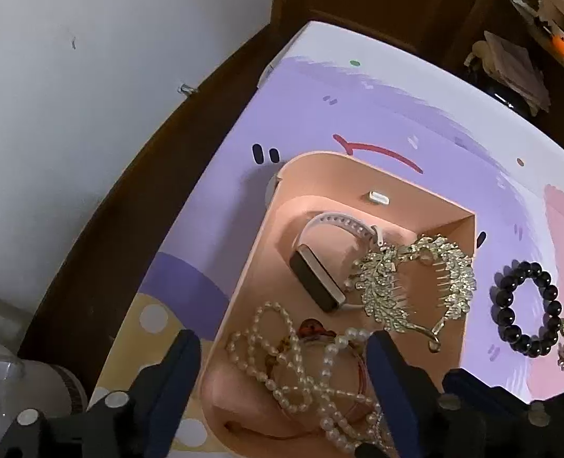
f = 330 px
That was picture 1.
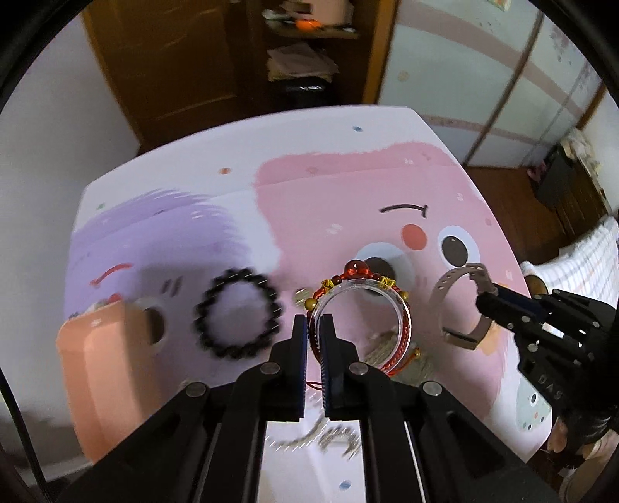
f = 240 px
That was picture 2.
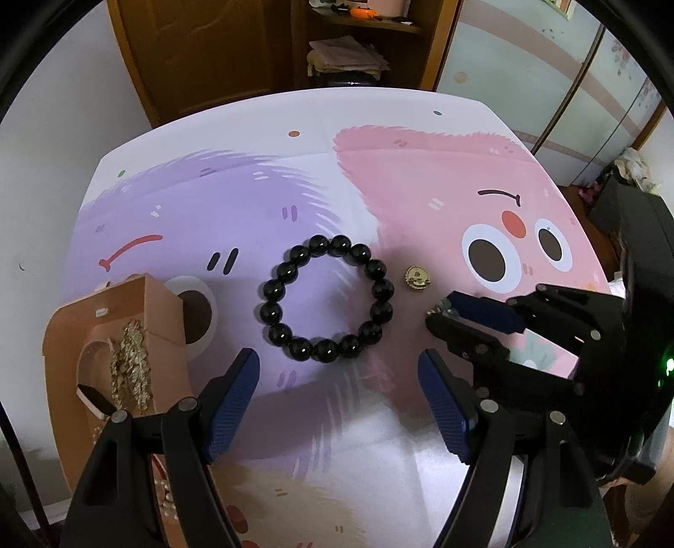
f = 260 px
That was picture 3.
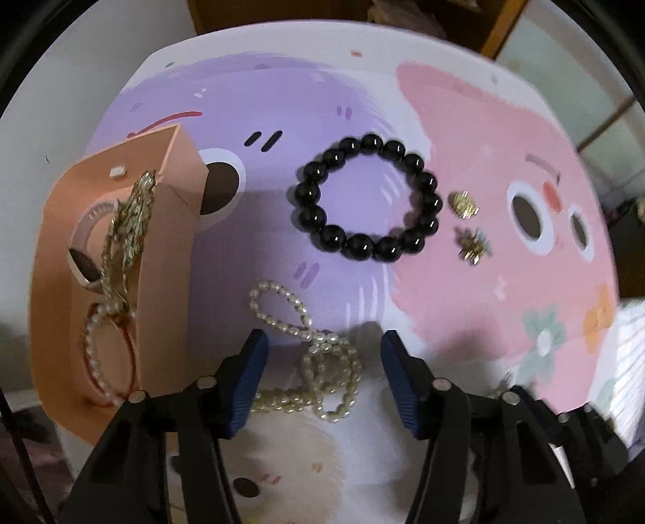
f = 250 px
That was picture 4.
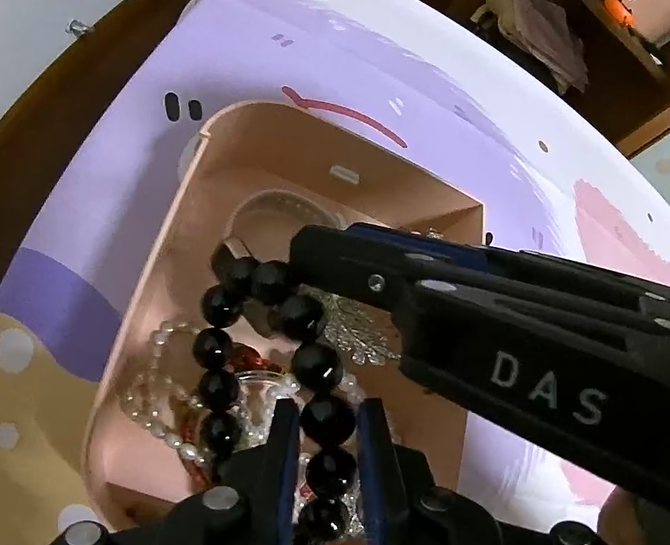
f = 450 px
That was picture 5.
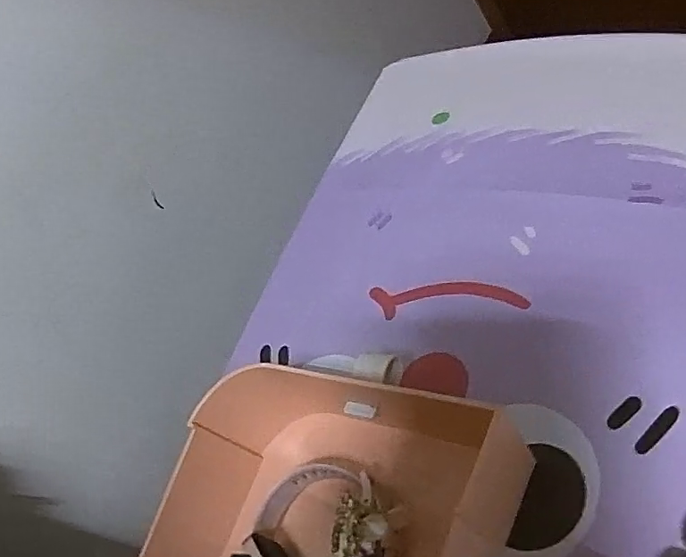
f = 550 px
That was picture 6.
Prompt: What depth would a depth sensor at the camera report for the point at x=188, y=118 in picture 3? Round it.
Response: 26 cm

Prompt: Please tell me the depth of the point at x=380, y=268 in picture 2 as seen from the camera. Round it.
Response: 25 cm

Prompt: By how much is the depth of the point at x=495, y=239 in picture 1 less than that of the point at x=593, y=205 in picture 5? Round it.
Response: 12 cm

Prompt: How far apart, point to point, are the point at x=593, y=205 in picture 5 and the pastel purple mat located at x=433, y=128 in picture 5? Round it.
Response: 19 cm

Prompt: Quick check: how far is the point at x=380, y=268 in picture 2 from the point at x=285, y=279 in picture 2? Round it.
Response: 10 cm

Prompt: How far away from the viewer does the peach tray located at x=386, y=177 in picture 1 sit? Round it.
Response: 19 cm

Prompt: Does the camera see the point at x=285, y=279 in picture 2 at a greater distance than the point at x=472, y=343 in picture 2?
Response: yep

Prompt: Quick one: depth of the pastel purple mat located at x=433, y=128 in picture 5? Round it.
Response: 30 cm

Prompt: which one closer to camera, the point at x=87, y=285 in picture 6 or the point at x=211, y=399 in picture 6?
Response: the point at x=211, y=399 in picture 6

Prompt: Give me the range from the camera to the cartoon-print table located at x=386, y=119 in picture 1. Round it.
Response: 29 cm

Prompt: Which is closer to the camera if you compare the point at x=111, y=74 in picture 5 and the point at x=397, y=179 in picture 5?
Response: the point at x=397, y=179 in picture 5

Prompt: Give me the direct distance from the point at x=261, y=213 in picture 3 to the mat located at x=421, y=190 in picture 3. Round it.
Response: 15 cm

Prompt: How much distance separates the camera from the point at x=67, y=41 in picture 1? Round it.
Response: 47 cm

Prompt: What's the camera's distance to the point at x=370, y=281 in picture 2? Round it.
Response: 13 cm

